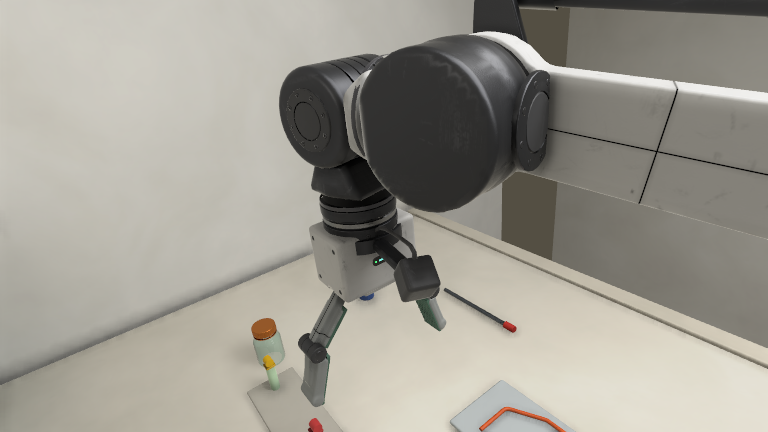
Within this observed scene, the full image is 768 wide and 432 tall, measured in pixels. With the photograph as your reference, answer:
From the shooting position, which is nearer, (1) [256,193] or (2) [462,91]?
(2) [462,91]

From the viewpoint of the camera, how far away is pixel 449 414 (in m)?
0.76

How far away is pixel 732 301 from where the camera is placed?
1.79 metres

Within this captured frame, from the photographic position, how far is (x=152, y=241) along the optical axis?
1070mm

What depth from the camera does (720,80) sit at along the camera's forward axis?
5.175 feet

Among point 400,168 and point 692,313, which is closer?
point 400,168

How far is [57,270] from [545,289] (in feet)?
3.74

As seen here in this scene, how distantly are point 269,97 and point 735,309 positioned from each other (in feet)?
6.60

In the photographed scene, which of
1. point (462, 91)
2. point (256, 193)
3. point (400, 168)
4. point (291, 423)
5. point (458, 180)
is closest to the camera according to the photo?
point (462, 91)

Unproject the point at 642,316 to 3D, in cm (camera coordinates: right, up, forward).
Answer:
(56.5, -22.0, 93.7)

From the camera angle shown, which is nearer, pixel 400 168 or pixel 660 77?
pixel 400 168

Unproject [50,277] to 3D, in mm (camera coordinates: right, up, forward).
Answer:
(-748, -138, 962)

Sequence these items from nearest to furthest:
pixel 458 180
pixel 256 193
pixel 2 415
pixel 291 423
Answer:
1. pixel 458 180
2. pixel 291 423
3. pixel 2 415
4. pixel 256 193

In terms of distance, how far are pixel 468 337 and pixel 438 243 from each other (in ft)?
1.41

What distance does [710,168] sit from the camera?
0.20m

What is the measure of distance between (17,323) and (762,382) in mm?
1491

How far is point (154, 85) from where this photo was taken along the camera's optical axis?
97.8 cm

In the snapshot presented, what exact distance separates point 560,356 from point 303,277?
696 millimetres

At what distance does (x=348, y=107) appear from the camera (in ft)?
0.89

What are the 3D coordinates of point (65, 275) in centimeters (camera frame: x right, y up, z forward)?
(-72.7, -13.6, 97.9)

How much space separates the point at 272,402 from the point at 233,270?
0.50m

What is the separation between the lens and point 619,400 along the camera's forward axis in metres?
0.75

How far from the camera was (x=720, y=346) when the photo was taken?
0.83 m
